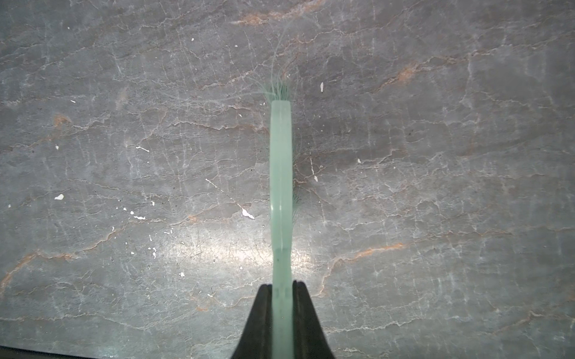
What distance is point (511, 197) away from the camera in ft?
0.682

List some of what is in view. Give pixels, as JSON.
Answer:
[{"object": "brush", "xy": [281, 156]}]

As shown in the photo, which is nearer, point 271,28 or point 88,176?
point 271,28

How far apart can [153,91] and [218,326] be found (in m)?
0.261

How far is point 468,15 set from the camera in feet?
0.642

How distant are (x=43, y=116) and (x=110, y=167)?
0.093 metres

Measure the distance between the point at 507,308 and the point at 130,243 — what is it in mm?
426

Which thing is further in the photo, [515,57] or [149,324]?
[149,324]

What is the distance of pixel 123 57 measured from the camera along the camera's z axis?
0.216m

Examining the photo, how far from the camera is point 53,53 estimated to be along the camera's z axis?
0.220 m

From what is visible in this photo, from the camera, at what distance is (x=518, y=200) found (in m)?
0.208

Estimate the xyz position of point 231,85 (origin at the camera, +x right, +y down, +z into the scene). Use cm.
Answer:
(-5.2, -9.2, 21.3)

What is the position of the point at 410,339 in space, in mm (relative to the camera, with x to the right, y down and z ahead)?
(147, 170, 227)

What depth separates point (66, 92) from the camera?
0.223 meters

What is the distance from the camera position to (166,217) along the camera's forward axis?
0.753ft

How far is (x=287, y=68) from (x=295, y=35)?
0.031 m

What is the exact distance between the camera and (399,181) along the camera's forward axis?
0.212 metres

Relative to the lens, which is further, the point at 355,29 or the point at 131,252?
the point at 131,252
